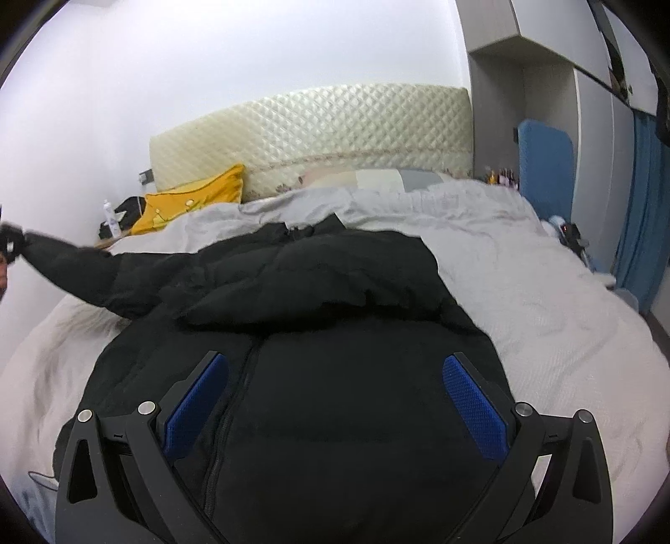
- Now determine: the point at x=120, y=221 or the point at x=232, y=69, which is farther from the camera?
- Probably the point at x=120, y=221.
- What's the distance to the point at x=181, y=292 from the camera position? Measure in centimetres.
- The camera is 35.6 cm from the point at x=181, y=292.
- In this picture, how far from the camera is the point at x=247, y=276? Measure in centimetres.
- Looks like 36.9 cm.
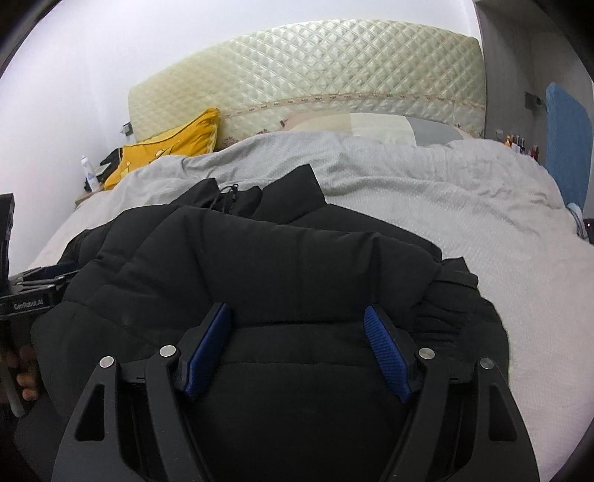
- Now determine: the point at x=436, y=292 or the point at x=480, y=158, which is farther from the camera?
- Probably the point at x=480, y=158.
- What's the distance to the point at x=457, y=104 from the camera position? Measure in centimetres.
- The camera is 60.4 cm from the point at x=457, y=104.
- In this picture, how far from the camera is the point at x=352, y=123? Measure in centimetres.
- Looks like 54.4 cm.
